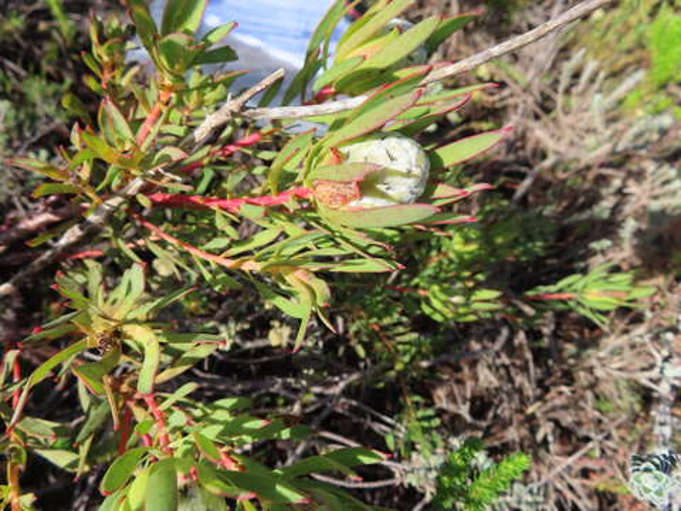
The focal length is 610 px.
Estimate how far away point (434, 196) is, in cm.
23.7
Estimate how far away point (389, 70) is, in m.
0.245
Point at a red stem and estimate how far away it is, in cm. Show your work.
Position in the image: (226, 202)
Opposite edges: (152, 202), (311, 195)
Size in the image = √((311 − 152)² + (202 − 195)²) = 159 px
True size ≈ 7.8 cm
Distance from the camera = focal length × true size ÷ size in the image = 610 × 7.8 ÷ 159 = 29.9 cm
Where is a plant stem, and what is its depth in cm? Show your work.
Position in the image: (153, 117)
Opposite edges: (138, 145), (169, 90)
Size in the image = √((169 − 138)² + (145 − 90)²) = 63 px
True size ≈ 2.9 cm
Distance from the camera = focal length × true size ÷ size in the image = 610 × 2.9 ÷ 63 = 28.1 cm
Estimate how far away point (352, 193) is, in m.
0.217
